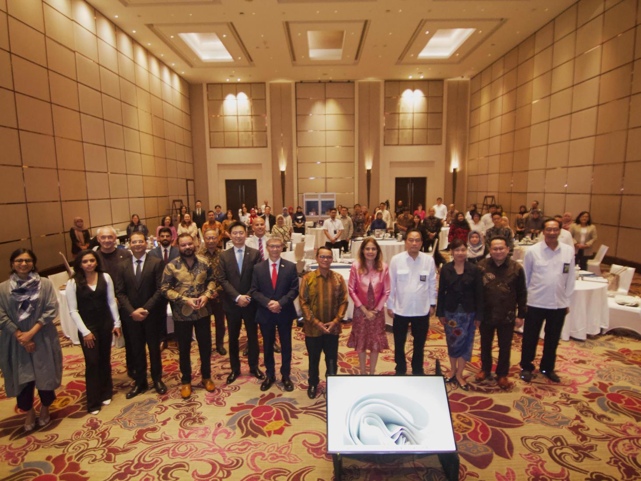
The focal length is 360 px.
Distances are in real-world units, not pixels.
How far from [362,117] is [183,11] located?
9256 millimetres

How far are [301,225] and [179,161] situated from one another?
25.7 feet

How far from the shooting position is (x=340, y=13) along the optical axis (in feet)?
35.0

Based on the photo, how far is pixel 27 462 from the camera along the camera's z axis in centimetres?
286

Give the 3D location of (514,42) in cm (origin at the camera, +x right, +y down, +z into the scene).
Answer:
(685, -701, 1278)

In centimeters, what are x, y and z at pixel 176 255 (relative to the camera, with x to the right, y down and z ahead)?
(-193, 20, 482)

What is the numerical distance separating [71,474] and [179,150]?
14.9 metres

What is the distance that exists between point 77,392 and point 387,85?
17060 millimetres

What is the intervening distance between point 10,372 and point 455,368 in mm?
4168

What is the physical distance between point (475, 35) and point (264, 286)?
41.7ft

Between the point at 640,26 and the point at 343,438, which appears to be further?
the point at 640,26

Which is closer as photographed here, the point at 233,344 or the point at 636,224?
the point at 233,344

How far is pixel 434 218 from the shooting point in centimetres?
897

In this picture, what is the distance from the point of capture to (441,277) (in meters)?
3.66

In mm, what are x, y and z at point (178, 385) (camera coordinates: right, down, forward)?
(-1584, 1608, 4004)

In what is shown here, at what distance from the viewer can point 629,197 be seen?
340 inches

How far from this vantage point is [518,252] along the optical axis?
8.26 m

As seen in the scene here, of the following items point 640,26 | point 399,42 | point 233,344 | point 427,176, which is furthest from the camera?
point 427,176

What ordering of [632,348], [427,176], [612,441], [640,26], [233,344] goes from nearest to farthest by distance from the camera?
[612,441] < [233,344] < [632,348] < [640,26] < [427,176]

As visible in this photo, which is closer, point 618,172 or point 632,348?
point 632,348

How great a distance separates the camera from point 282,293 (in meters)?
3.72

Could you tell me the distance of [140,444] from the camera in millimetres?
3055

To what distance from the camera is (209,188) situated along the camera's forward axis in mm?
17740
